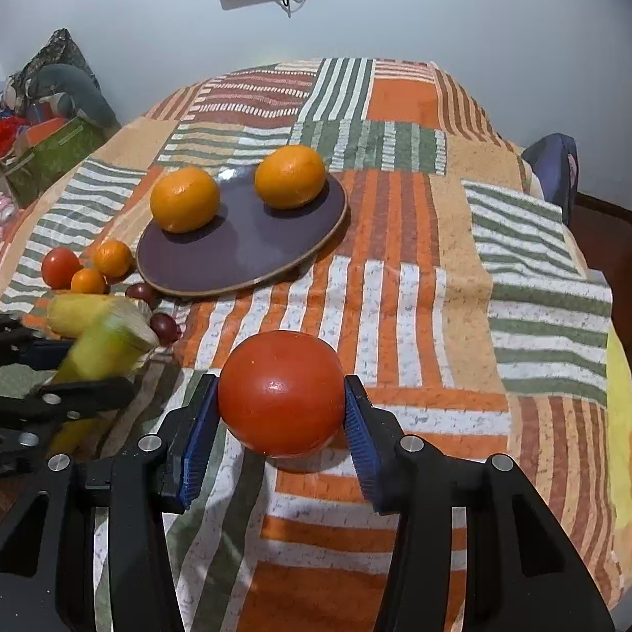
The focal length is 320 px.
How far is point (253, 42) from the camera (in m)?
0.93
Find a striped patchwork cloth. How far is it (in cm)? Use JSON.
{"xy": [455, 295], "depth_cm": 18.0}
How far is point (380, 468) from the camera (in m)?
0.07
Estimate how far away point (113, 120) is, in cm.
123.9
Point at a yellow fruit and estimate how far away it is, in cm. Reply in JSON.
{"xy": [291, 177], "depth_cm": 24.2}
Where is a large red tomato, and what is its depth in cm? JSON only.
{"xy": [282, 401], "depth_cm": 9.3}
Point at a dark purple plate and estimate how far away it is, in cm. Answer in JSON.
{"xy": [251, 242], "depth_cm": 26.2}
